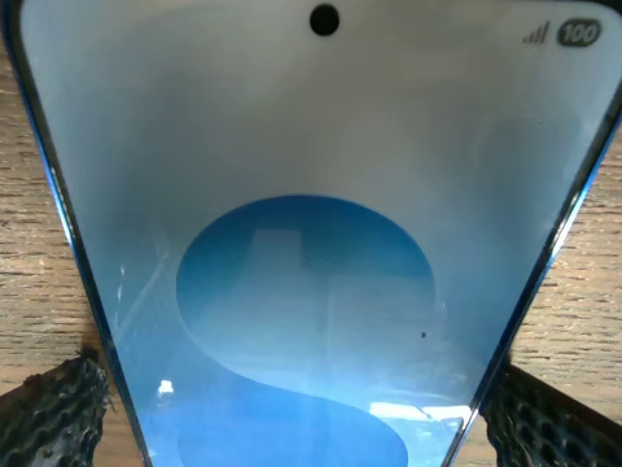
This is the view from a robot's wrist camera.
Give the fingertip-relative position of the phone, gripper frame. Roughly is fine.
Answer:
0 inches to the right; 2 inches up; 1 inch back.
